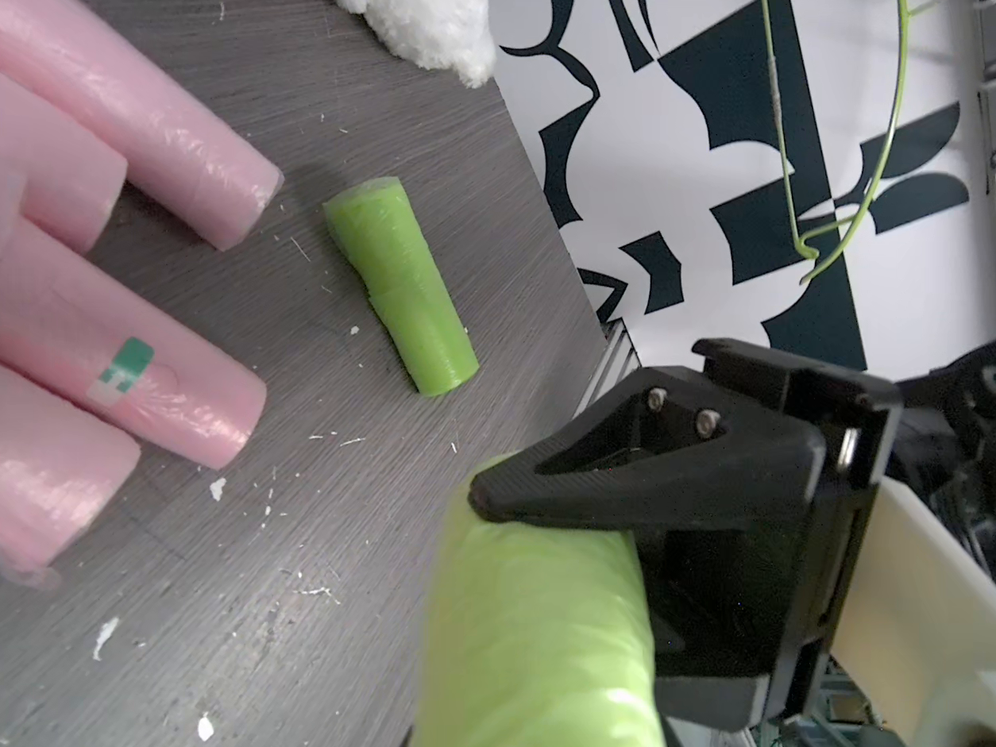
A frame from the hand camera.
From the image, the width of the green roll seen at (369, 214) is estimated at 2 inches.
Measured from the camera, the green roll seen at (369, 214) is 13 inches away.
